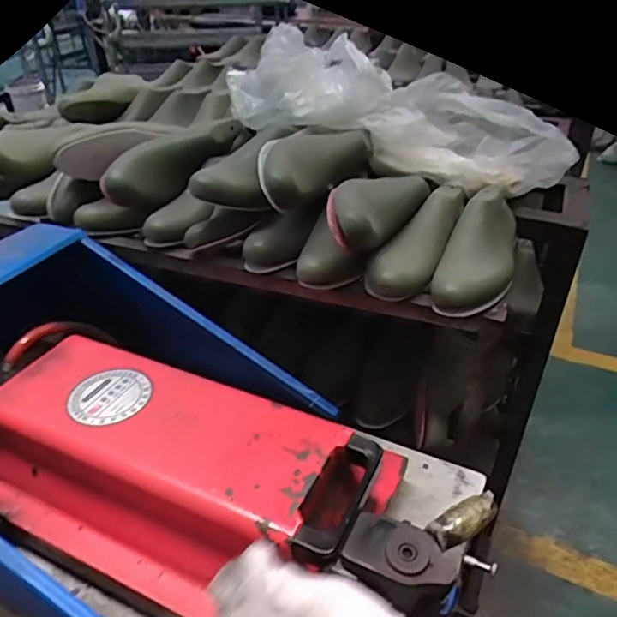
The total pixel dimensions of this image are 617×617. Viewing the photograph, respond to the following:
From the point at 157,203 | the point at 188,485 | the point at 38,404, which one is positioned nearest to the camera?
the point at 188,485

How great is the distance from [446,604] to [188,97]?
3.461ft

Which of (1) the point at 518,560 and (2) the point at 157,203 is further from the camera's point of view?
(1) the point at 518,560

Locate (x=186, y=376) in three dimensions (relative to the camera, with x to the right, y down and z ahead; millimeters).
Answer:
(-154, 86, 692)

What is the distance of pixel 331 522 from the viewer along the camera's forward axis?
0.594 meters

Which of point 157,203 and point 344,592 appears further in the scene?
point 157,203

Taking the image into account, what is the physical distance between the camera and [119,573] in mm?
571

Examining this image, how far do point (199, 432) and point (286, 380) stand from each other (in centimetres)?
20.8

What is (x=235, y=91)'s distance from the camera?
2.969ft

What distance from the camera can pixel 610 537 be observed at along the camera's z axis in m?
1.675

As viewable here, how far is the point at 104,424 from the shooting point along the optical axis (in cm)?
62.4

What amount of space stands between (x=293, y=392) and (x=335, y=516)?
0.236m

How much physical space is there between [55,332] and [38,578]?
361 mm

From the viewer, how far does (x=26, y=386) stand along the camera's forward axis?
0.674 metres

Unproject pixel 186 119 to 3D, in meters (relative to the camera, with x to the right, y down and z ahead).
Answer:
(-0.264, -0.409, 1.187)

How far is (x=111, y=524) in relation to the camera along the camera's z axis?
60.4 cm

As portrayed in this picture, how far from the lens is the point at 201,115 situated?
46.31 inches

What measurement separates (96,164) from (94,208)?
0.078 metres

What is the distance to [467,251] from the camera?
74.2cm

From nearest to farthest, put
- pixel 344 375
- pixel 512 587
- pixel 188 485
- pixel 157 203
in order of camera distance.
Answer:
pixel 188 485, pixel 157 203, pixel 344 375, pixel 512 587

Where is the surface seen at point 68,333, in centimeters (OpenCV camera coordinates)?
(-34.6, 3.6, 78.8)

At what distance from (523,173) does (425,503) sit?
493mm
